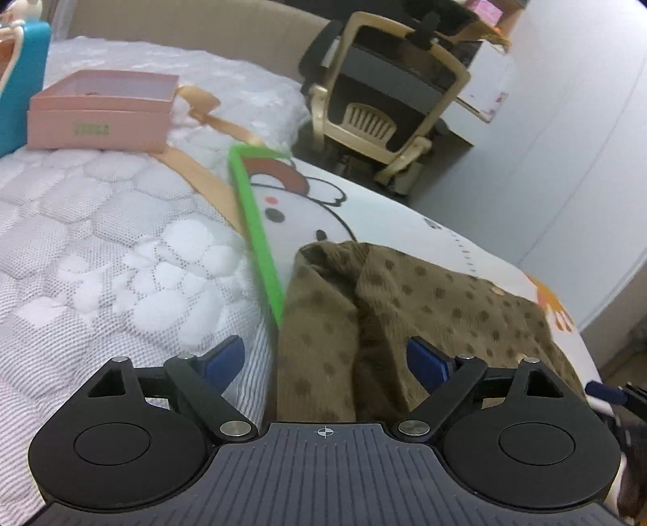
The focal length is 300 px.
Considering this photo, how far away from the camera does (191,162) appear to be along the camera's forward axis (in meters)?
0.315

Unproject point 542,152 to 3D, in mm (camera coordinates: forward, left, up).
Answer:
(945, -893, 478)

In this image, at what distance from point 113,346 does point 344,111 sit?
42.47 inches

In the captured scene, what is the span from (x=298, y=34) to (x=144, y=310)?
1.340 metres

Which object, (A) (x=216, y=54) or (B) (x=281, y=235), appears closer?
(B) (x=281, y=235)

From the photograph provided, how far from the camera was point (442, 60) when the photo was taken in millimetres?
775

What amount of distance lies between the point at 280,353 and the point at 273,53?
1356 millimetres

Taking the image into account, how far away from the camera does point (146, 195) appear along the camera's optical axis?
0.251 meters

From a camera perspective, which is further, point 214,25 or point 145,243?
point 214,25

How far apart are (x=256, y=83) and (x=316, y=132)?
0.934ft

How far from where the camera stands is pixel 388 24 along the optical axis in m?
0.720

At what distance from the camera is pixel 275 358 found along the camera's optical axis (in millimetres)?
199

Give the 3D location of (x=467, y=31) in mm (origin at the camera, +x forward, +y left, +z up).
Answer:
(1318, -891, 1497)

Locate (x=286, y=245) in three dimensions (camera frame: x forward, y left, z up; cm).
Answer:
(26.2, 3.5, 2.0)

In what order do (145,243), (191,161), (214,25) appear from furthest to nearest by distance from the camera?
(214,25) > (191,161) > (145,243)

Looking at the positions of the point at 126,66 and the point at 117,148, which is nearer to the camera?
the point at 117,148

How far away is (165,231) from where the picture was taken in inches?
9.09

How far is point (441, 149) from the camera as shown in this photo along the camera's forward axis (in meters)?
1.748

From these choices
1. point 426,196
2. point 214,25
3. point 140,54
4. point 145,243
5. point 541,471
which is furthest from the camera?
point 426,196

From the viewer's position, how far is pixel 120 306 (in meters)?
0.166

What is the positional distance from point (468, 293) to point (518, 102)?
1467 mm

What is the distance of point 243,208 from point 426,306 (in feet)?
0.606

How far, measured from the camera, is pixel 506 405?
61mm
